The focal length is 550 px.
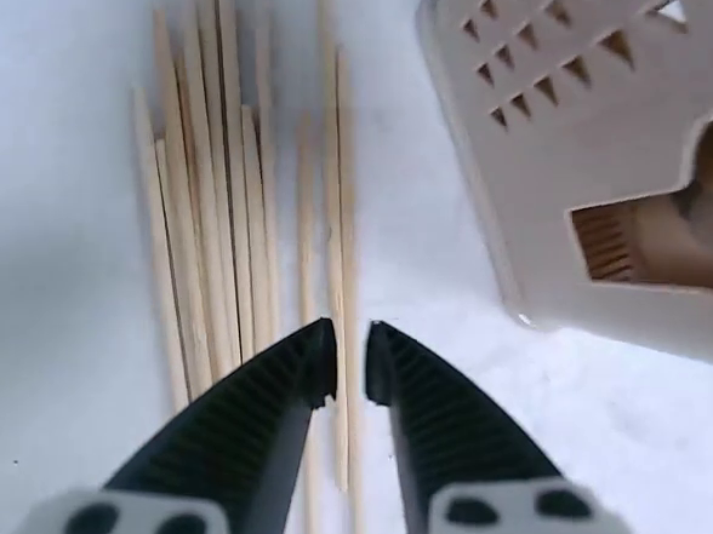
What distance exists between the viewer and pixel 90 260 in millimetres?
192

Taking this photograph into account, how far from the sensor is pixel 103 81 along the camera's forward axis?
0.637ft

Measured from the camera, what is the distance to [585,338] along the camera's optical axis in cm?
22.4

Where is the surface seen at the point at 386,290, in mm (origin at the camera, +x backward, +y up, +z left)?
(-209, -9, -11)

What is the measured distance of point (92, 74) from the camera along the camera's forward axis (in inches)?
7.62

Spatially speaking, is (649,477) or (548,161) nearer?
(548,161)

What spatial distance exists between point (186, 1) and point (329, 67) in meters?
0.06

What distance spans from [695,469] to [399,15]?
8.93 inches

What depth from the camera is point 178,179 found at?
19.4 cm

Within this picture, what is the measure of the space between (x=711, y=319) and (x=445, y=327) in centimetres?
9.8

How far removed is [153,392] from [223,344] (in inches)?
1.15

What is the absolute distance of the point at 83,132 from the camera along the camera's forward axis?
193 millimetres

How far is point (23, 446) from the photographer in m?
0.19

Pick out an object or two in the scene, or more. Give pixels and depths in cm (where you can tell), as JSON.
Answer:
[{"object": "others", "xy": [212, 212], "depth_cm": 19.7}, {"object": "basket", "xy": [552, 118]}]

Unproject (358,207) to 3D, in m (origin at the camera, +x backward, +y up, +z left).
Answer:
(-0.207, 0.023, -0.001)

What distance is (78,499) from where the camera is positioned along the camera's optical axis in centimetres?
7.7
